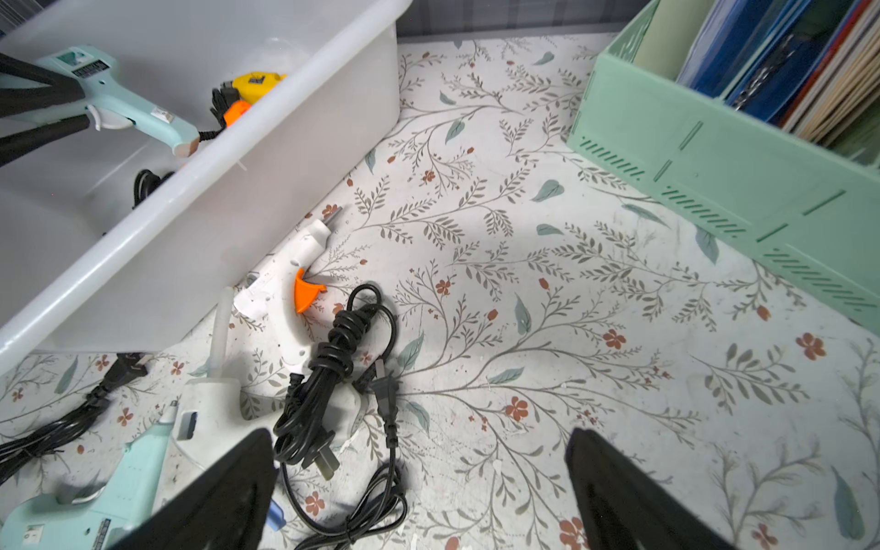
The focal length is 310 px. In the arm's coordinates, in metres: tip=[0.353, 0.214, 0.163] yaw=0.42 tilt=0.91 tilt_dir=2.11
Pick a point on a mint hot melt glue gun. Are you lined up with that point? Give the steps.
Mint hot melt glue gun: pixel (87, 524)
Spot straight below the gripper: (459, 433)
Gap right in the image: about -0.275 m
Gap up in the image: about -0.058 m
Image right, in the arm's axes = (cos(yaw), sin(yaw)) = (cos(0.42), sin(0.42)) = (0.913, 0.408)
Image up, in the arm's axes = (-sin(yaw), cos(yaw)) = (-0.408, 0.913)
Move = gap right * image right + gap up * image up = -0.275 * (0.913, 0.408) + (-0.058) * (-0.408, 0.913) = (-0.227, -0.165) m
Target = tip + move = (0.353, 0.214) + (-0.227, -0.165) = (0.126, 0.049) m
Length of the move = sqrt((-0.227)^2 + (-0.165)^2) = 0.281 m
Lined up (within 0.02 m)? 0.281 >= 0.02, so no
